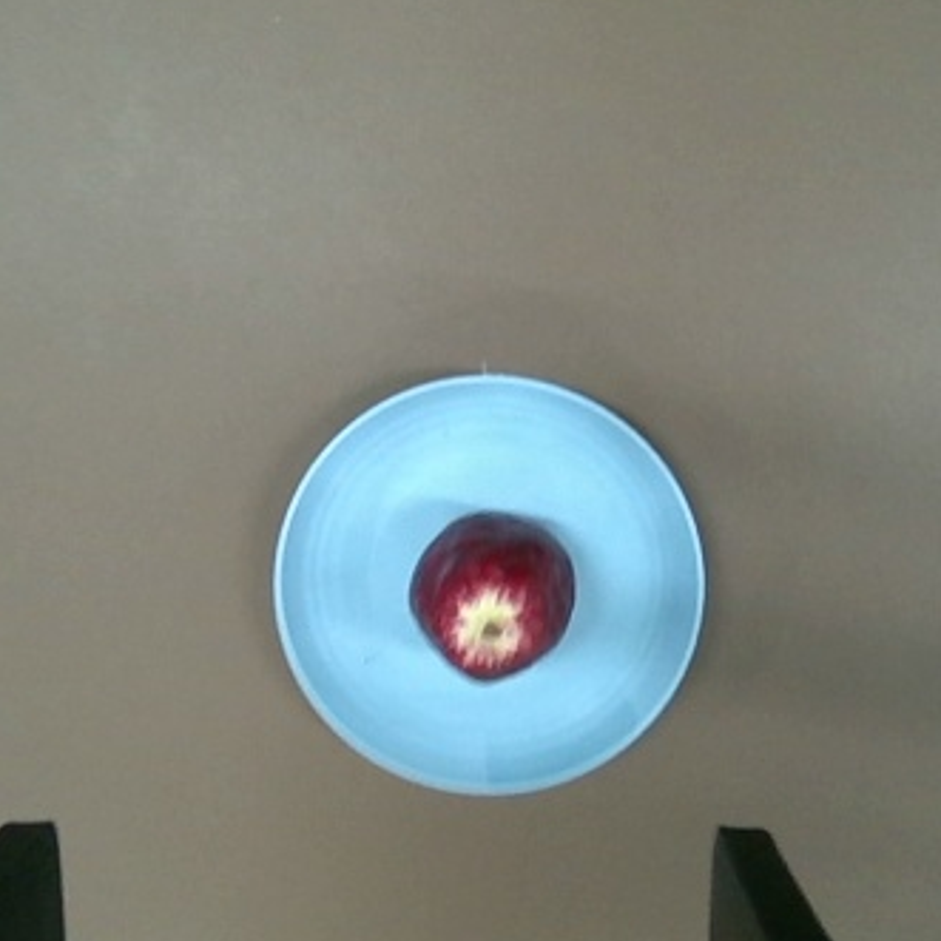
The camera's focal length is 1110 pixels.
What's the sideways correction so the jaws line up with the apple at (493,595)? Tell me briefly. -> Just about 2.5 cm to the right.
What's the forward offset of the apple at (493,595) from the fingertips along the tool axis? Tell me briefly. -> The apple at (493,595): 29.1 cm.
